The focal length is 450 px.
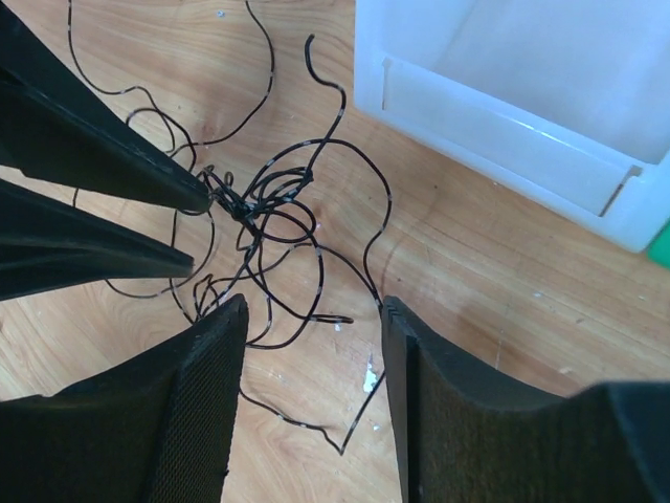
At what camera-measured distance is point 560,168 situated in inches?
5.69

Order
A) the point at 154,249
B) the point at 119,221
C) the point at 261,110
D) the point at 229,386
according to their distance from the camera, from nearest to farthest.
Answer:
1. the point at 229,386
2. the point at 154,249
3. the point at 261,110
4. the point at 119,221

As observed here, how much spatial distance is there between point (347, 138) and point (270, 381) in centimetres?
12.8

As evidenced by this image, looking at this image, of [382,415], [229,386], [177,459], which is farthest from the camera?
[382,415]

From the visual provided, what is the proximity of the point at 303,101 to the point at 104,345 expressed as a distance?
195 millimetres

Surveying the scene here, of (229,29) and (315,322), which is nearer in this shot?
(315,322)

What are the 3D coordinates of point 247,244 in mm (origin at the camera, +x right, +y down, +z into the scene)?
(-47, -4, 244)

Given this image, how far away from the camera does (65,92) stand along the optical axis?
122mm

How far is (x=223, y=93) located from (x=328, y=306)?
0.143 m

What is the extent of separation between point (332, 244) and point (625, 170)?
0.417 ft

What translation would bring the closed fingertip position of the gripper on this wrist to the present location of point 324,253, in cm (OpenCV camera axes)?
(0.1, -1.8, 7.4)

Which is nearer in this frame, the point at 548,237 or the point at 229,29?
the point at 548,237

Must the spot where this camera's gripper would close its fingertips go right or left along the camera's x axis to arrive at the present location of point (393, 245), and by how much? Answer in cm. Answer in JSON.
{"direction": "right", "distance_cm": 3.3}

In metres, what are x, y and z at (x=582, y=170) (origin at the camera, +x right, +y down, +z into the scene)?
(0.078, -0.025, 0.140)

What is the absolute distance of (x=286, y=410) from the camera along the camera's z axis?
222mm

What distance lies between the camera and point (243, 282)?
0.242 meters

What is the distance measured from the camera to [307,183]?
0.228m

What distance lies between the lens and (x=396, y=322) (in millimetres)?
117

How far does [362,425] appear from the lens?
204 mm

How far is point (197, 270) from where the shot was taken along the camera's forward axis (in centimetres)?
25.6

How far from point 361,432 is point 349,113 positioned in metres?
0.153

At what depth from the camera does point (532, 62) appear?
0.189m

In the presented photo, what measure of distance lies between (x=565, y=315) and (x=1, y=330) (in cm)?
37.7

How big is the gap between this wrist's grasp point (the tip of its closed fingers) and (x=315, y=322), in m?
0.073

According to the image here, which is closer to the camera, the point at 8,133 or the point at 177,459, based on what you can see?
the point at 177,459

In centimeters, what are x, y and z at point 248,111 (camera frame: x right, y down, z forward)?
(-4.9, -8.0, 25.6)

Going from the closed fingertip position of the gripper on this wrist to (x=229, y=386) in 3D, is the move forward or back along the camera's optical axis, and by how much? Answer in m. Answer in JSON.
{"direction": "back", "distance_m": 0.029}
